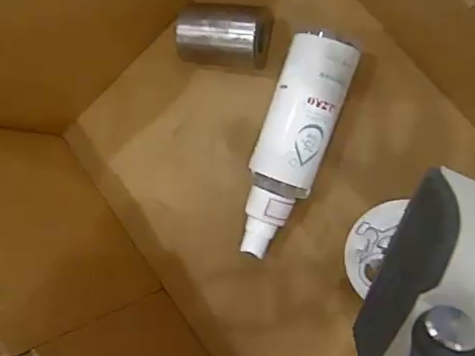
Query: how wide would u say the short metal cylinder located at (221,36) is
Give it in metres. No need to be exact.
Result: 0.04 m.
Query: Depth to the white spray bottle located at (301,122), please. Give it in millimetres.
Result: 269 mm.
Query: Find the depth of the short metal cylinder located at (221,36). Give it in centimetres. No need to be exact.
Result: 30 cm.
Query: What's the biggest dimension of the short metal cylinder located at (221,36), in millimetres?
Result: 61 mm.
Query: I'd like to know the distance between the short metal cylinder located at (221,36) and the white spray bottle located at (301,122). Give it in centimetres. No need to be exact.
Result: 8 cm.
